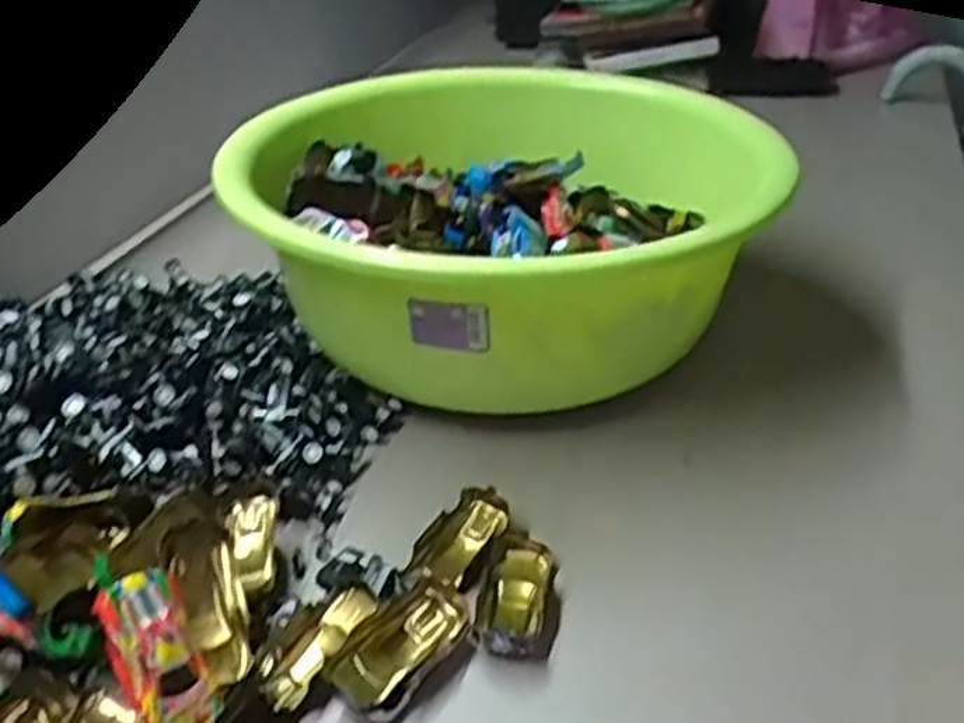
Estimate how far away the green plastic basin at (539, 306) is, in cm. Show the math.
Opposite edges: (211, 185), (798, 185)
Actual span ≈ 35.6 cm
Span in the image = 798 − 211 = 587 px
Focal length ≈ 930 px
Depth = focal length × actual span ÷ span in the image = 930 × 35.6 ÷ 587 = 56.4 cm
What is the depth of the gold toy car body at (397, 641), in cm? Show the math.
Opposite edges: (449, 588), (348, 705)
Actual span ≈ 6.4 cm
Span in the image = √((449 − 348)² + (705 − 588)²) = 155 px
Depth = focal length × actual span ÷ span in the image = 930 × 6.4 ÷ 155 = 38.4 cm
